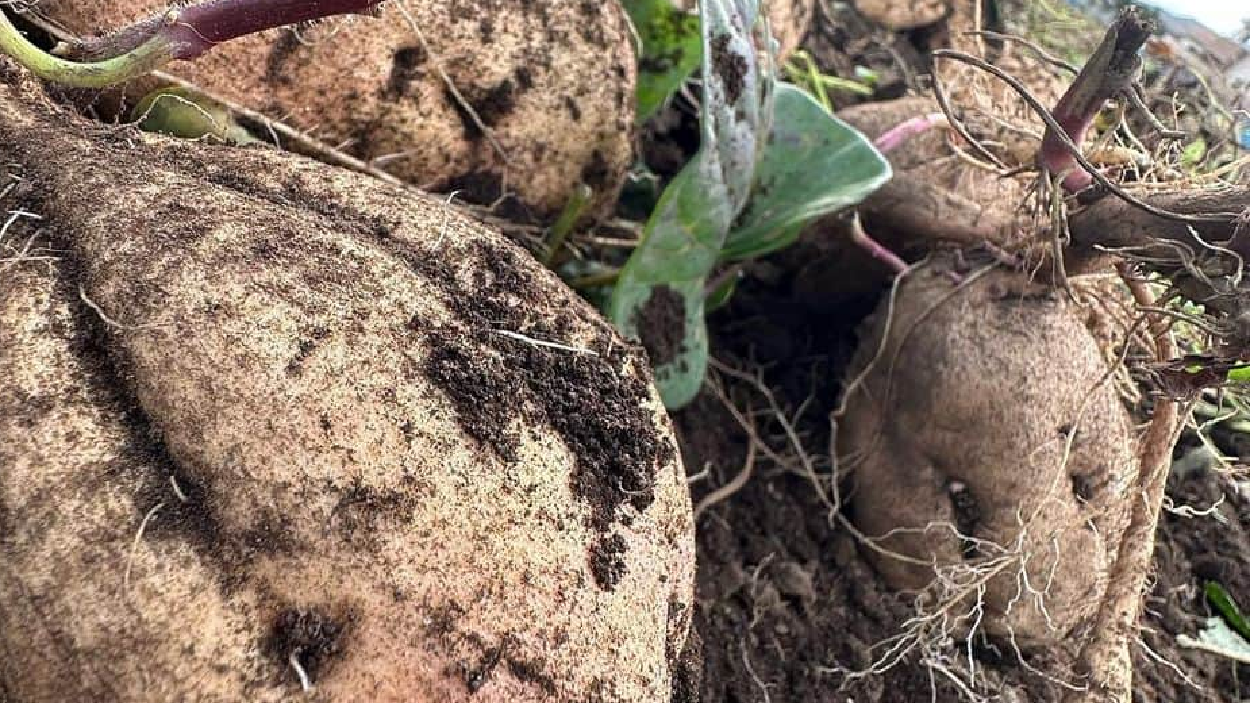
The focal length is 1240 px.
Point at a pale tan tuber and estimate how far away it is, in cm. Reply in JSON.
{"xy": [985, 452], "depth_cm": 30.7}
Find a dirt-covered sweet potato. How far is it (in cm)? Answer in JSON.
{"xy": [307, 536], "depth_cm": 18.2}
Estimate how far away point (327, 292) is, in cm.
20.2
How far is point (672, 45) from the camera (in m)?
0.35
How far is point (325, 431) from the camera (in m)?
0.19
